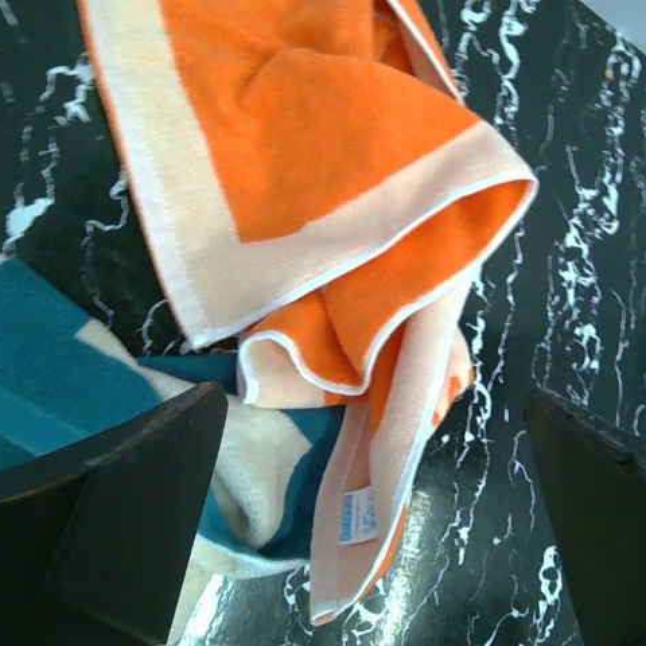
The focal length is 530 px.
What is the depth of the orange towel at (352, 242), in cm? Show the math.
Real size ≈ 22.5 cm
Edge pixels: (180, 320), (526, 164)
Apparent size = √((526 − 180)² + (320 − 164)²) = 380 px
Distance from the camera = focal length × real size ÷ apparent size = 530 × 22.5 ÷ 380 = 31.4 cm
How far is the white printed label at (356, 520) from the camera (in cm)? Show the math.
Real size ≈ 2.9 cm
Edge pixels: (354, 492), (359, 542)
Apparent size = √((359 − 354)² + (542 − 492)²) = 50 px
Distance from the camera = focal length × real size ÷ apparent size = 530 × 2.9 ÷ 50 = 30.7 cm
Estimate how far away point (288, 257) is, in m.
0.310
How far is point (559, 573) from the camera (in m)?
0.420
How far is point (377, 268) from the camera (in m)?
0.310
